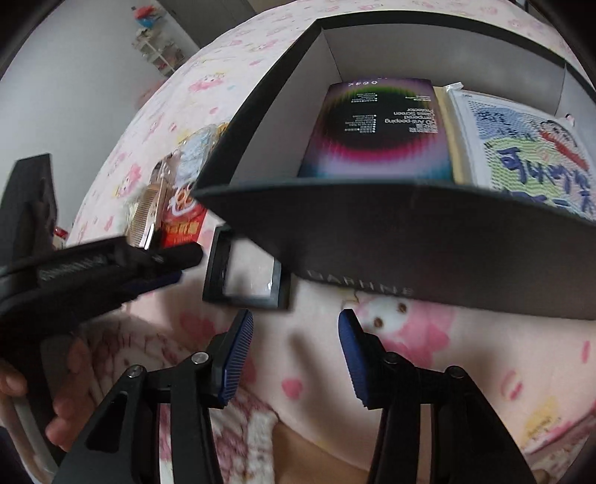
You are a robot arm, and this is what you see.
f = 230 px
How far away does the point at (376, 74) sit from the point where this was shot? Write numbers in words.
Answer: Nineteen centimetres.
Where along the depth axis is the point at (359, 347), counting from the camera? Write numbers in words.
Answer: Eight centimetres.
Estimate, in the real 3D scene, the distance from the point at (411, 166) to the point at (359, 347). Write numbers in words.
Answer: Eleven centimetres.
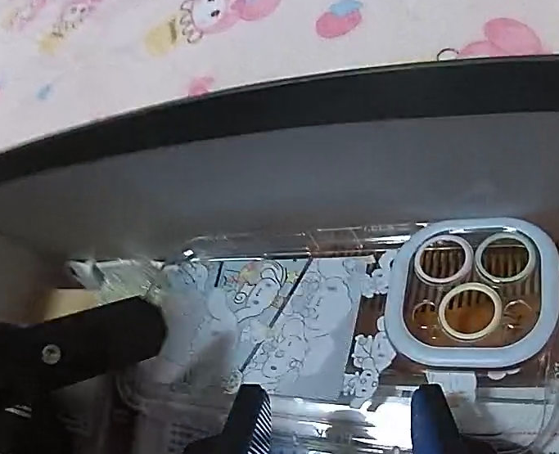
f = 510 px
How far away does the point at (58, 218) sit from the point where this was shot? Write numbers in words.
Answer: Twenty-one centimetres.
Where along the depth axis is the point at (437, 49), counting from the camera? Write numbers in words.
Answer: Twenty-three centimetres.
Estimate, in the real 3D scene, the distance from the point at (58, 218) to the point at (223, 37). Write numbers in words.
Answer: Sixteen centimetres.
